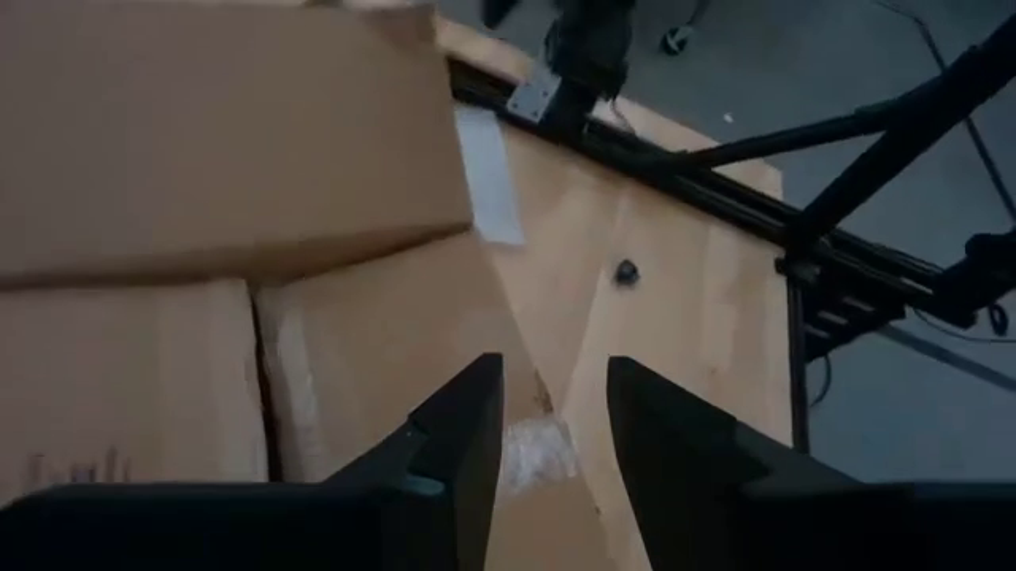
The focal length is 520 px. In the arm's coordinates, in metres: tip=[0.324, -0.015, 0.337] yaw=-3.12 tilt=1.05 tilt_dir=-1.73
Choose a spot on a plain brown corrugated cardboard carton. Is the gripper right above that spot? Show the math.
Plain brown corrugated cardboard carton: at (132, 397)
Where the gripper would land: (424, 551)
Offset right in the picture ≈ -0.145 m
Offset up in the picture ≈ 0.055 m
Picture right, in the arm's axes = (cos(yaw), sin(yaw)) = (cos(-3.12), sin(-3.12)) = (-1.000, -0.022)
Picture up, in the arm's axes = (-sin(yaw), cos(yaw)) = (0.022, -1.000)
Move = offset right × picture right + offset up × picture up = -0.145 × (-1.000, -0.022) + 0.055 × (0.022, -1.000) = (0.146, -0.052) m
New position = tip + move = (0.324, -0.015) + (0.146, -0.052) = (0.470, -0.067) m
Distance to move = √(0.146² + (-0.052)²) = 0.155 m
Lined up (within 0.02 m)? 0.155 ≥ 0.02, so no
